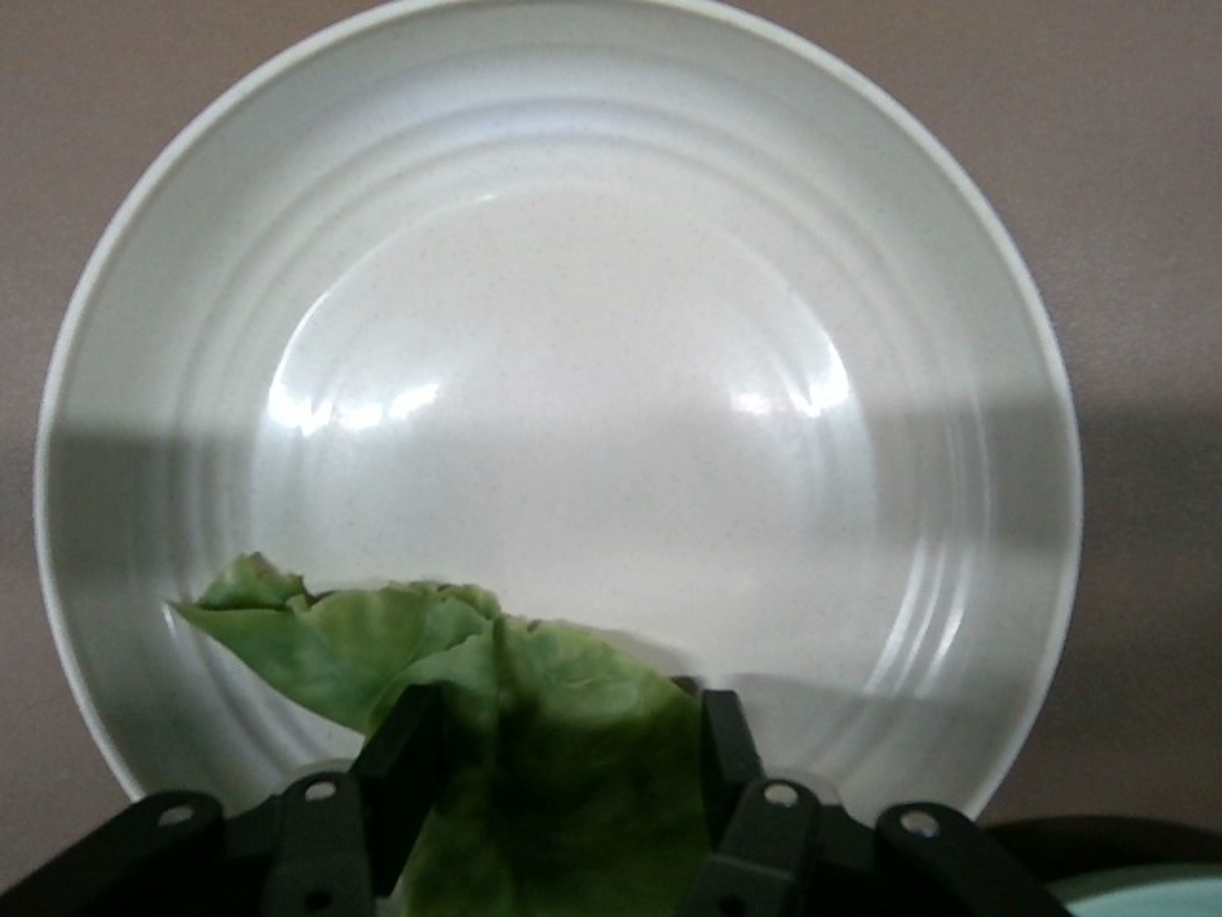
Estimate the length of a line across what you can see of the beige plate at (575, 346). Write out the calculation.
True size ~ 19.2 cm
Opposite edges: (45, 391), (1071, 416)
Size in pixels = sqrt((1071 - 45)**2 + (416 - 391)**2) = 1026 px
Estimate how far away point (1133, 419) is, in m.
0.161
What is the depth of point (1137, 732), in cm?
16.6
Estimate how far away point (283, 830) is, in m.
0.106
